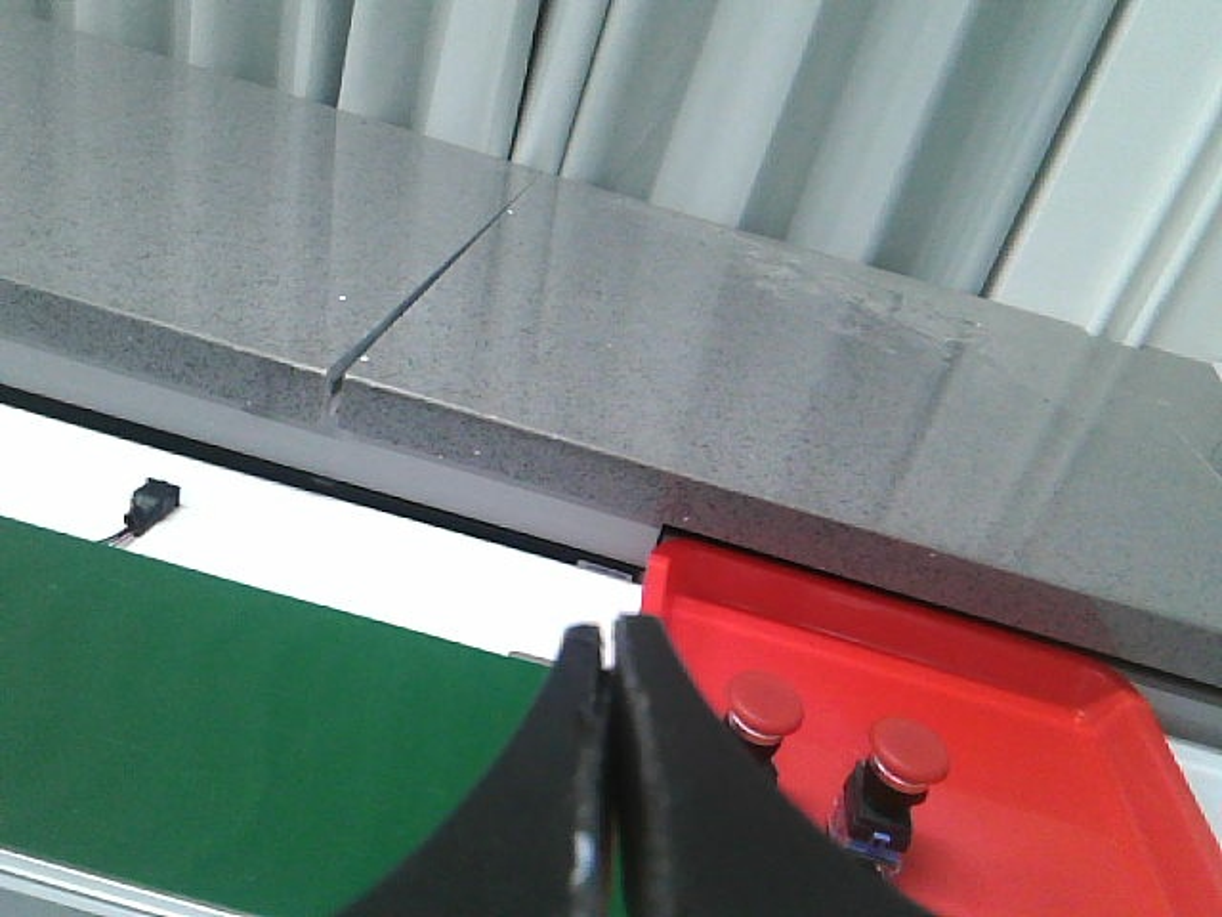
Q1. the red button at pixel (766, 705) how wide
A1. Roughly 0.036 m.

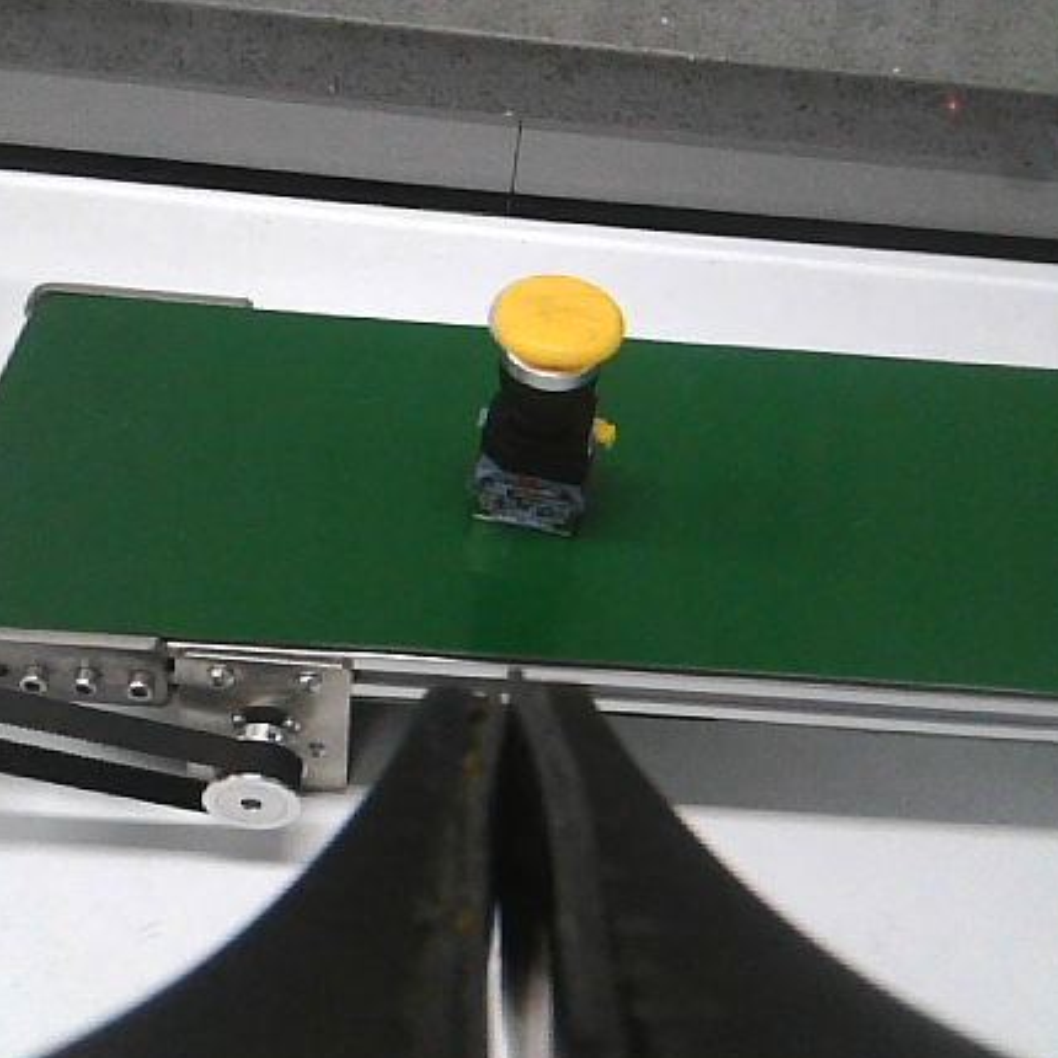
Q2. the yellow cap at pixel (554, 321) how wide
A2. Roughly 0.036 m.

